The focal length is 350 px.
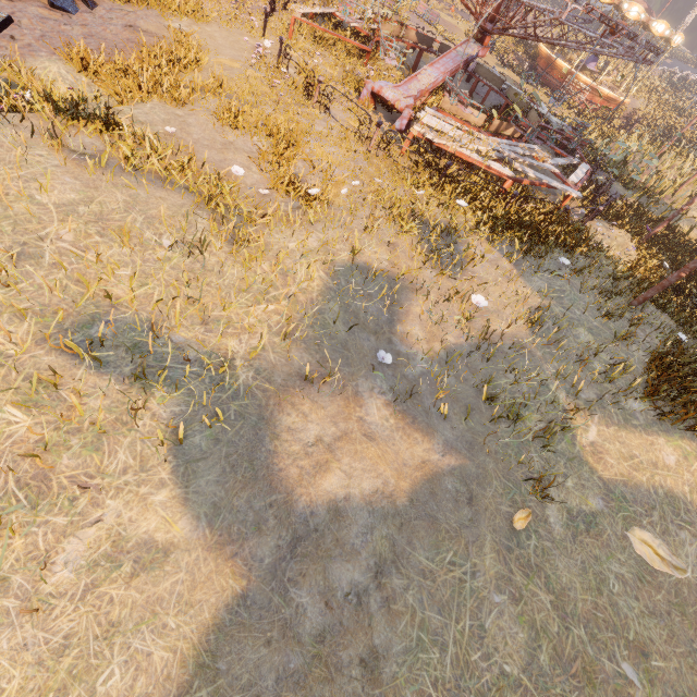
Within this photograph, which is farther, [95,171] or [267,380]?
[95,171]

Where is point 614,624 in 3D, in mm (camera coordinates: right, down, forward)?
(2873, 2978, 3760)

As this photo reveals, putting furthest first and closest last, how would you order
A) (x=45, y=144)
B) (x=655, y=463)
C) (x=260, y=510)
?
(x=655, y=463)
(x=45, y=144)
(x=260, y=510)

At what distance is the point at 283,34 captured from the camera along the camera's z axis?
11.5 meters

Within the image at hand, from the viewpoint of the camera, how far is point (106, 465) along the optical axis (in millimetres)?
3016

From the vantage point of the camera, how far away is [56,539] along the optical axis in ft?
8.57

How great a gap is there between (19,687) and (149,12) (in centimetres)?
1328

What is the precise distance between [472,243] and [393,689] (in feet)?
23.9

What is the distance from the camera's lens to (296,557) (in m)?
3.21

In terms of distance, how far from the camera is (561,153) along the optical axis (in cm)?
1312

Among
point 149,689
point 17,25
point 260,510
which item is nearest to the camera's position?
point 149,689

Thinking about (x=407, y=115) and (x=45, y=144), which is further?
(x=407, y=115)

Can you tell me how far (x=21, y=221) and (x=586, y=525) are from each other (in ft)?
25.1

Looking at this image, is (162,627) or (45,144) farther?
(45,144)

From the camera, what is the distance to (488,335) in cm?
627

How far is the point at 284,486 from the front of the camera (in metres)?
3.58

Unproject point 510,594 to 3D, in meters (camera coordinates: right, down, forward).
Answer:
(1.69, 2.56, 3.64)

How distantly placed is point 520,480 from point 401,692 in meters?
2.74

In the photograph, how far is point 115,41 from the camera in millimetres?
8328

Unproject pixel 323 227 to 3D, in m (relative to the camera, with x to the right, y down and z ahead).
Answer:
(-0.45, -2.22, 6.36)

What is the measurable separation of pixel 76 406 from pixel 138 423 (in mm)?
518

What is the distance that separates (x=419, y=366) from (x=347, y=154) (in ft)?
20.0

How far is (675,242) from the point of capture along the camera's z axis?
14.8 meters
